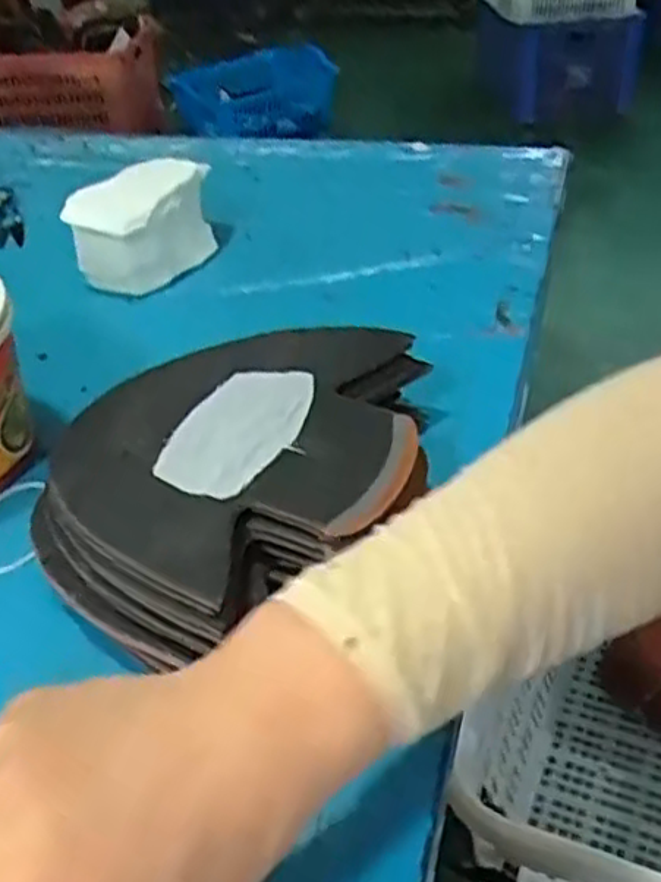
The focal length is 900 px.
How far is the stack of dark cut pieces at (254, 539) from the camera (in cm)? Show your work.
Edge pixels: (60, 595), (412, 336)
True size ~ 20.5 cm
Apparent size = sqrt((412 - 60)**2 + (595 - 336)**2) = 437 px
Distance from the camera = focal length * true size / apparent size = 900 * 20.5 / 437 = 42.2 cm
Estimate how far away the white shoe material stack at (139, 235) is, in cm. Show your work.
Edge pixels: (63, 223), (209, 223)
True size ~ 9.9 cm
Apparent size = 209 - 63 = 146 px
Distance from the camera = focal length * true size / apparent size = 900 * 9.9 / 146 = 61.0 cm
